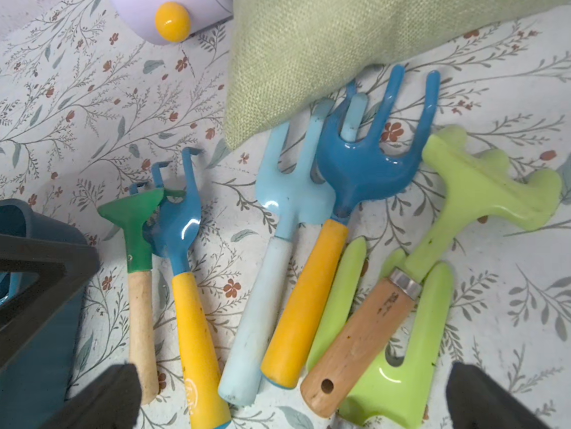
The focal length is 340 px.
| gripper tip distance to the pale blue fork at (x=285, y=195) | 16.3 centimetres. |
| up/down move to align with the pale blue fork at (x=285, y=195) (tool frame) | Down by 2.5 centimetres. |
